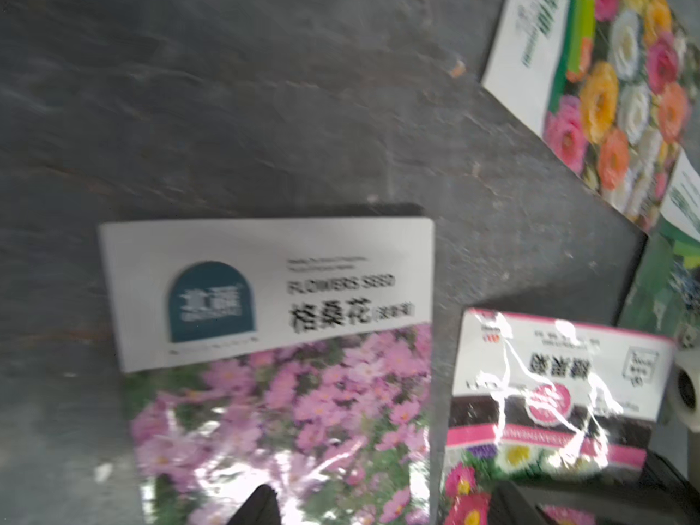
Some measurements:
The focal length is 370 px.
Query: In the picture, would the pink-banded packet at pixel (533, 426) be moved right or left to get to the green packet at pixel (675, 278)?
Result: Right.
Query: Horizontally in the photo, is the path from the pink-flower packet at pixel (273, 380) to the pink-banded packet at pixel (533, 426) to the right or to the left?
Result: Right.
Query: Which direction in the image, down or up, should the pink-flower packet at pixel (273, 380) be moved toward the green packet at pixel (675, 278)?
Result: Up.
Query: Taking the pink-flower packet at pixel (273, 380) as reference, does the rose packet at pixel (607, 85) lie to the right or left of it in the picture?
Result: Right.
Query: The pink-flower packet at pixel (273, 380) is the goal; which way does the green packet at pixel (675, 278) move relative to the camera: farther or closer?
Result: Closer.
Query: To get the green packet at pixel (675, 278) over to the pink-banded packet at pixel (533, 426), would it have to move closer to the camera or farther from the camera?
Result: Closer.
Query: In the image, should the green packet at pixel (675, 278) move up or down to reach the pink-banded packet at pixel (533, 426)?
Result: Down.
